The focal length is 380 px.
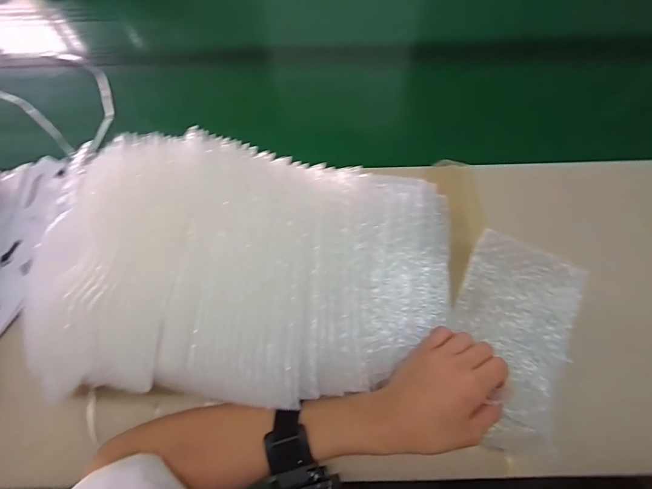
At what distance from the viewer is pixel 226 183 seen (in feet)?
1.131

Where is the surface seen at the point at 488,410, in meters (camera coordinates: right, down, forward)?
(0.143, 0.146, 0.331)

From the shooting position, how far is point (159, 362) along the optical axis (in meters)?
0.287

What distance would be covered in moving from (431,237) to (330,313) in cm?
14.9

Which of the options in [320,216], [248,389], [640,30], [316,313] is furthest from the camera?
[640,30]

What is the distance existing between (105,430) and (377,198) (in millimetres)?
348

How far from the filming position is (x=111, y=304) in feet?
0.976

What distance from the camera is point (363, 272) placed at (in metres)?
0.357

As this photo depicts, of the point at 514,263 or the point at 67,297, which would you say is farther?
the point at 514,263

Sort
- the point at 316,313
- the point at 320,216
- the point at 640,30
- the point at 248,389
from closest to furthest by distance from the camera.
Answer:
the point at 248,389, the point at 316,313, the point at 320,216, the point at 640,30

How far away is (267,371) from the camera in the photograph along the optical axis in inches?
11.61

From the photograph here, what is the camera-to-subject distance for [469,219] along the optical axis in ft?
1.454

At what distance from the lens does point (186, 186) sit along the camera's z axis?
0.341 meters

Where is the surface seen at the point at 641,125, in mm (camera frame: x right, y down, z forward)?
(688, -260, 819)

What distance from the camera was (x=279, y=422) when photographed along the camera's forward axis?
12.18 inches

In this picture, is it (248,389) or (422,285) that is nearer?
(248,389)

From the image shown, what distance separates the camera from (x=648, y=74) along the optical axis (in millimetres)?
759

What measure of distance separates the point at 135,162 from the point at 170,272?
0.114 meters

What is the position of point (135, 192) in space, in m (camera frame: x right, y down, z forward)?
(-0.171, -0.047, 0.336)

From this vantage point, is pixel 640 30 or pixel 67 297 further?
pixel 640 30

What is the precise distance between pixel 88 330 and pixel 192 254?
95mm

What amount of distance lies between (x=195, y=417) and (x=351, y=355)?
141 mm

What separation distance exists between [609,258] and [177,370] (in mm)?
529
